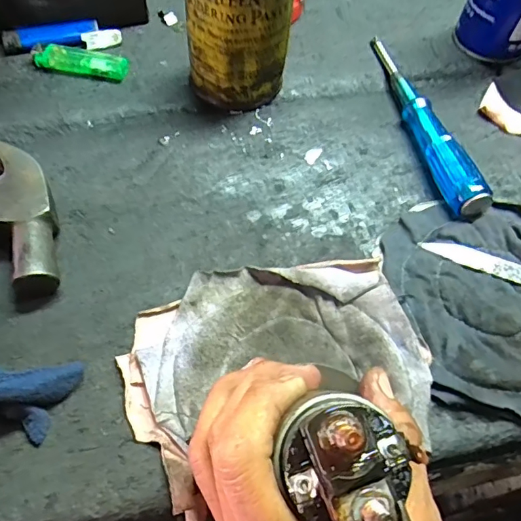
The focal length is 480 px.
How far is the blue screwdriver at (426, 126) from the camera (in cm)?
36.7
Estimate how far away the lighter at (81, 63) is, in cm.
39.7
